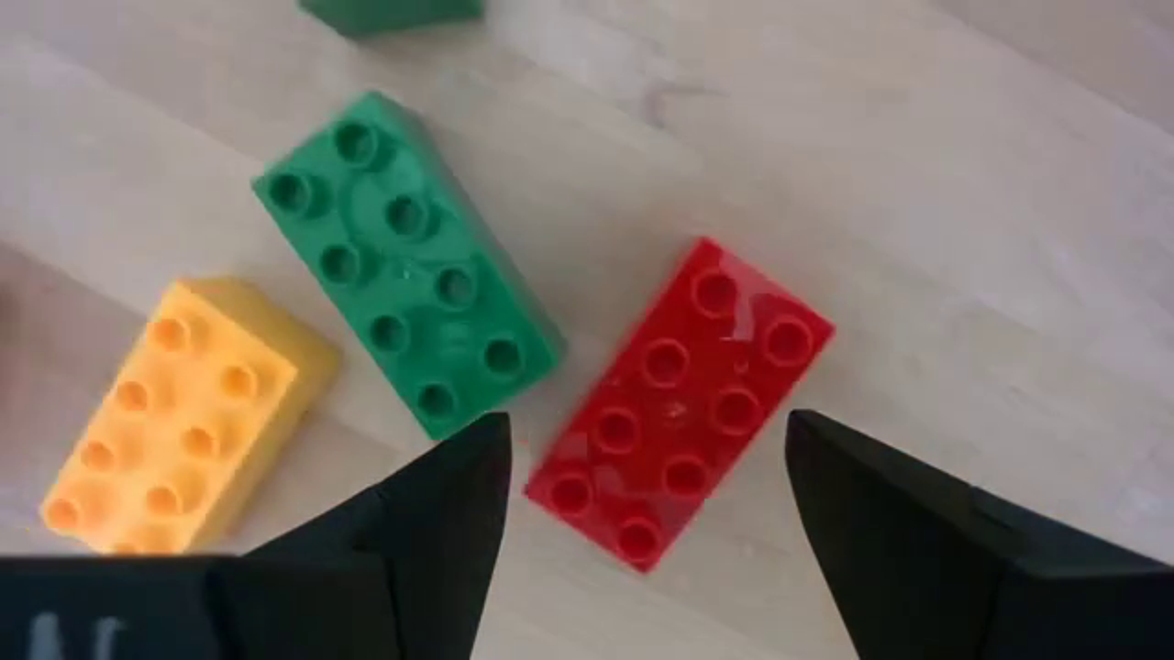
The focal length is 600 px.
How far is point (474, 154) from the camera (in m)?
0.13
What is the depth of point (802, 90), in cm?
12.0
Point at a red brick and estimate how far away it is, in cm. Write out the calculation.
Position in the image: (683, 402)
Edges: (588, 537), (769, 279)
Span in the image = sqrt((769 - 588)**2 + (537 - 279)**2) = 315 px
Actual span ~ 6.1 cm
Depth = focal length * actual span / span in the image = 600 * 6.1 / 315 = 11.6 cm
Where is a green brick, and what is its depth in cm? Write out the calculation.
Position in the image: (406, 263)
Edges: (319, 132), (505, 400)
Span in the image = sqrt((505 - 319)**2 + (400 - 132)**2) = 326 px
Actual span ~ 6.0 cm
Depth = focal length * actual span / span in the image = 600 * 6.0 / 326 = 11.0 cm
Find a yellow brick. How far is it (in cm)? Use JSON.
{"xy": [182, 415], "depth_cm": 11.9}
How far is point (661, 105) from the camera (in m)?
0.12
